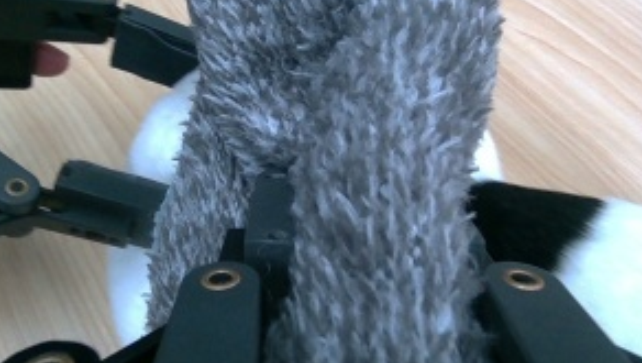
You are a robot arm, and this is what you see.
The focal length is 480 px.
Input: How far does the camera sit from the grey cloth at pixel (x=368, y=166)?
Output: I'd estimate 78 millimeters.
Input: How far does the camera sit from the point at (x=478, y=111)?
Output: I'd estimate 85 millimeters.
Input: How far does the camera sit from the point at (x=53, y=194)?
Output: I'd estimate 119 millimeters.
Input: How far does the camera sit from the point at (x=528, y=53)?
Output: I'd estimate 268 millimeters.
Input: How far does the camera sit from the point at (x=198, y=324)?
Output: I'd estimate 63 millimeters.
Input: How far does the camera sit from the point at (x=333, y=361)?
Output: I'd estimate 67 millimeters.
